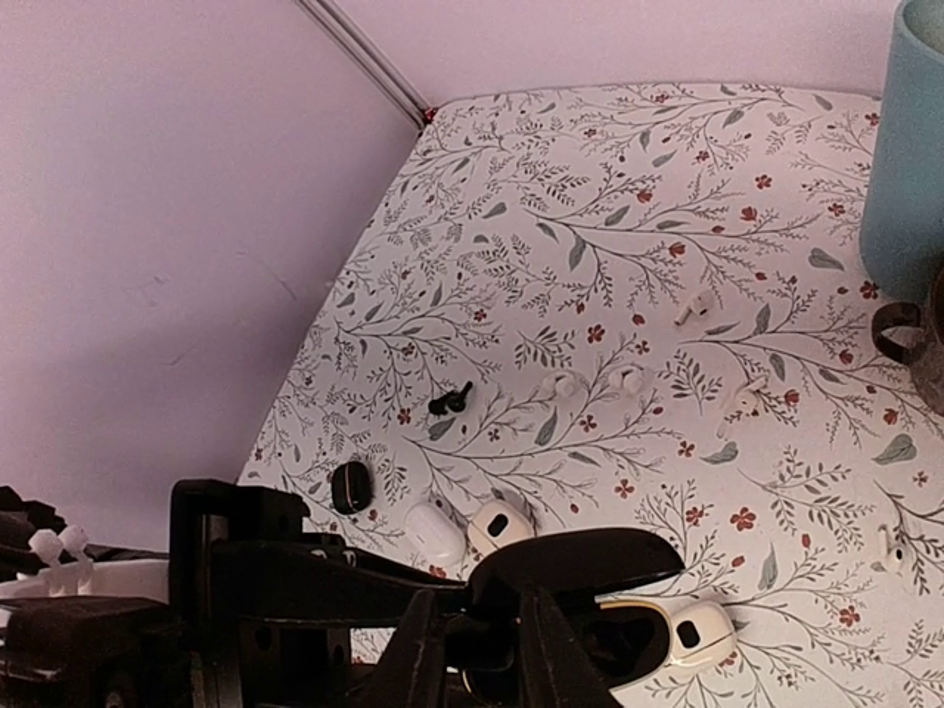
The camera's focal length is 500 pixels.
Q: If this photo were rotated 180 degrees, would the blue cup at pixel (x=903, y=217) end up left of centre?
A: Yes.
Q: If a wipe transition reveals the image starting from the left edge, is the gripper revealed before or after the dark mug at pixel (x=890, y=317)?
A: Before.
